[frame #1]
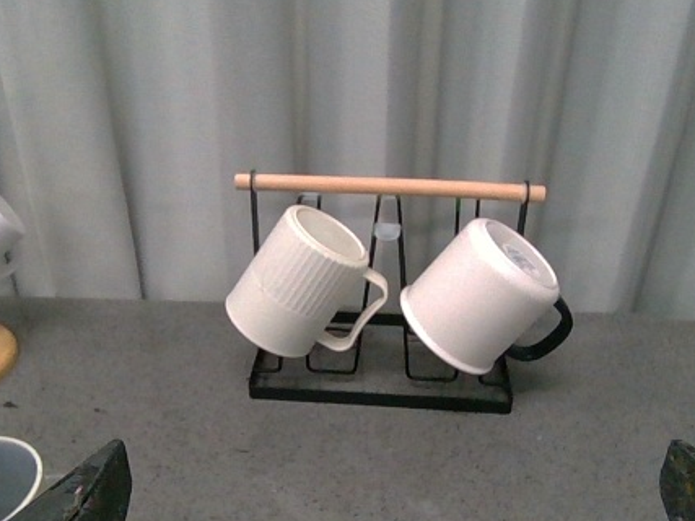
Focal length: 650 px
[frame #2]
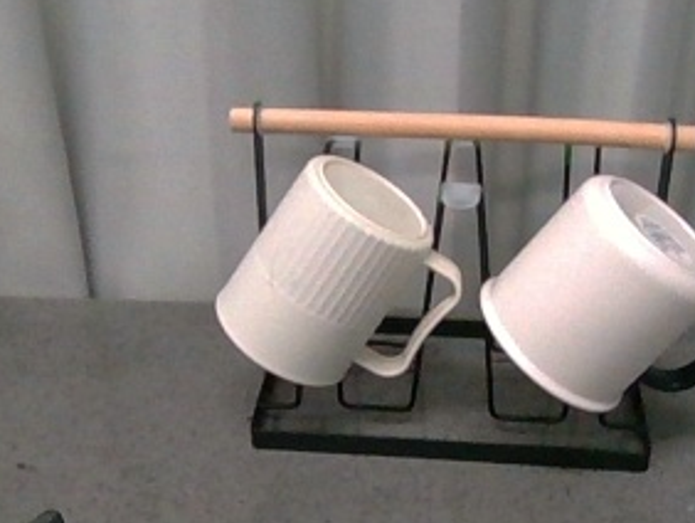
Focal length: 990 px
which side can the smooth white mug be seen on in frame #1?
right

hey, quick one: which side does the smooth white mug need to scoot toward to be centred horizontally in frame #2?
left

